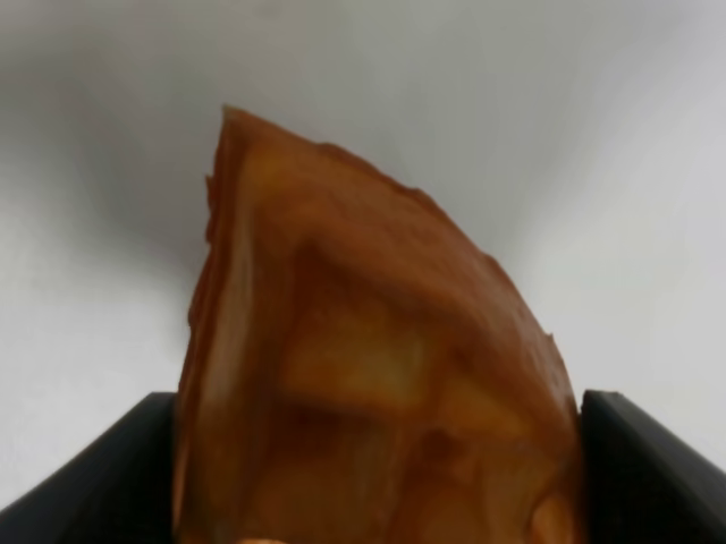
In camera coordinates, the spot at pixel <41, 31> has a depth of 5.0 in.
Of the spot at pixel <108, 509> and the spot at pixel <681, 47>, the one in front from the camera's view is the spot at pixel <108, 509>.
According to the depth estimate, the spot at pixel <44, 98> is 5.1 in from the camera.
